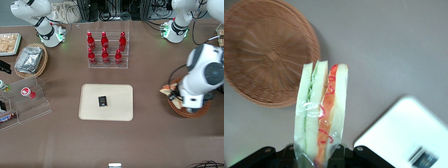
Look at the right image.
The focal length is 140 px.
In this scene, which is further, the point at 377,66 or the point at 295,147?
the point at 377,66

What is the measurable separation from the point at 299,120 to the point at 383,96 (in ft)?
1.16

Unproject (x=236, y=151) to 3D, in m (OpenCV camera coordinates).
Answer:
(-0.383, 0.252, 0.516)

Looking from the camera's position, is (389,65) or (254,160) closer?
(254,160)

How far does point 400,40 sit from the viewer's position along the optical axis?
377 mm

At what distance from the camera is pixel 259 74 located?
42.1 centimetres

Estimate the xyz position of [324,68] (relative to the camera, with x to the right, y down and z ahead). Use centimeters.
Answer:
(-1.2, -1.6, 12.8)

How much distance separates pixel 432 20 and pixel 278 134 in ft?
1.94

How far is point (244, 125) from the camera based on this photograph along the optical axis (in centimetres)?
48.5

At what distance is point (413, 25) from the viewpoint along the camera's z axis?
14.38 inches

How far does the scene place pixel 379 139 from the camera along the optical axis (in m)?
0.46

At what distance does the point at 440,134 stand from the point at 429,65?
0.23 m

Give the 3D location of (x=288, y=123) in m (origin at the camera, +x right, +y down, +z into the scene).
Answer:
(-0.168, 0.132, 0.470)

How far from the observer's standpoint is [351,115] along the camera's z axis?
1.461 feet

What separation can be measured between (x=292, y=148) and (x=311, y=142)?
0.02 meters

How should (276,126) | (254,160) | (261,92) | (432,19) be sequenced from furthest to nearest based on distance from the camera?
(276,126)
(261,92)
(432,19)
(254,160)

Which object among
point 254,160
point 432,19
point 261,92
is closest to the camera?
point 254,160

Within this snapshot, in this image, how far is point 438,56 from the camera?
0.38m

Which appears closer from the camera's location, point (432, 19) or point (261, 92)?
point (432, 19)

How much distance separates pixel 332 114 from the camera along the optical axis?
11.2cm

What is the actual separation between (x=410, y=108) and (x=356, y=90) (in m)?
0.18

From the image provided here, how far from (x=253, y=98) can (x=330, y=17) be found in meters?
0.33

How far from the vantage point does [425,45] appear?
1.232 ft
